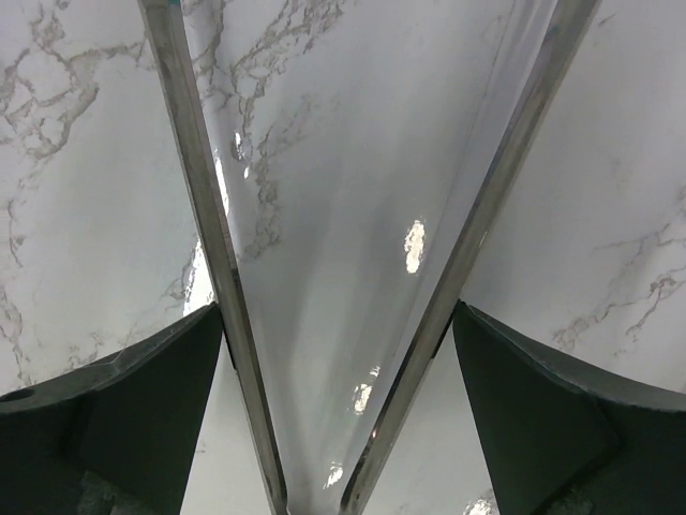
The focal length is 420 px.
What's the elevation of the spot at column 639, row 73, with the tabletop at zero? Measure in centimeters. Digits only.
0.0
